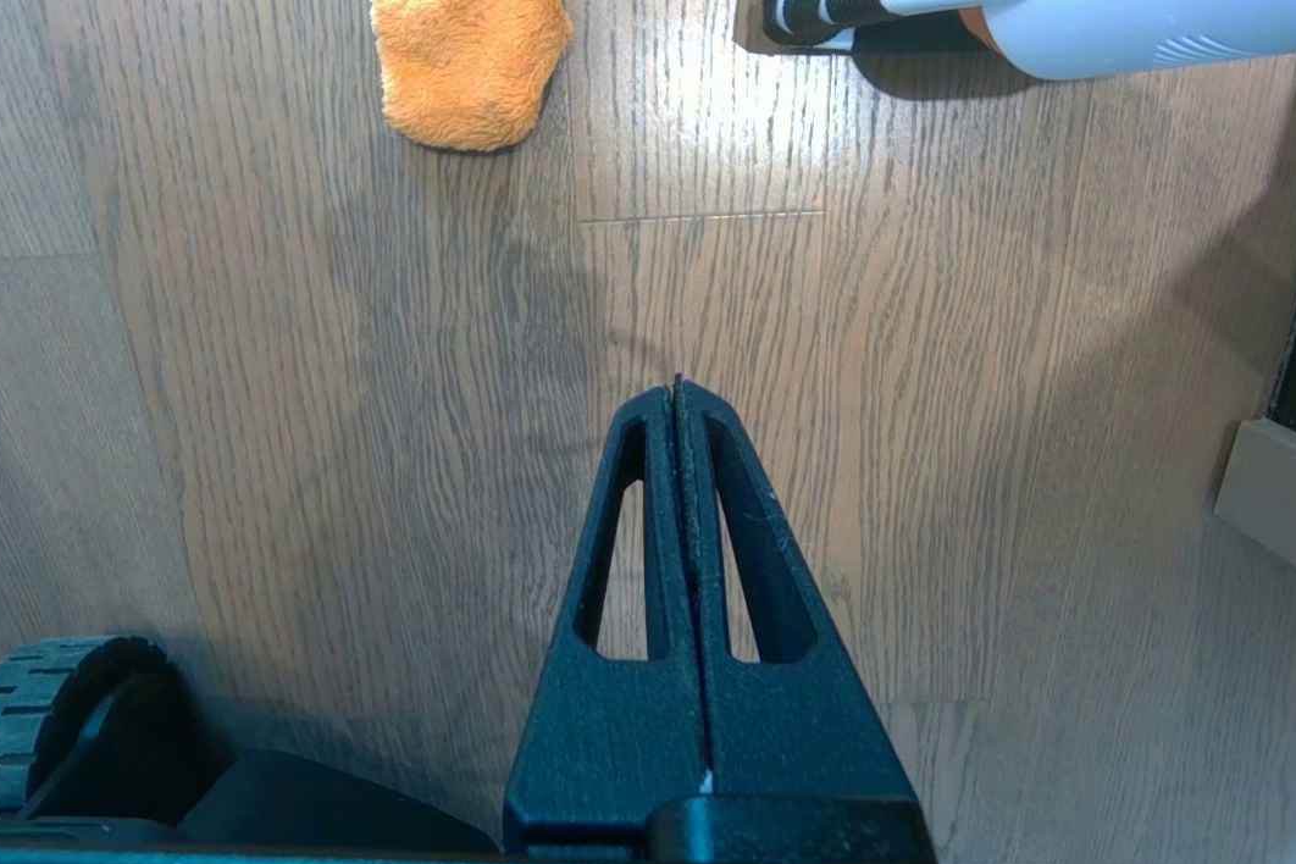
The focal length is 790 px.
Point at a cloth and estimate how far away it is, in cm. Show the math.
Position in the image: (470, 67)
Edge pixels: (381, 76), (552, 76)
Apparent size = 552 - 381 = 171 px
Physical size: about 8.0 cm
Distance = focal length * physical size / apparent size = 790 * 8.0 / 171 = 37.0 cm
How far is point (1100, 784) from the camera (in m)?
0.54
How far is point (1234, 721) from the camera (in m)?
0.52
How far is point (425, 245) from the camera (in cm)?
41.3
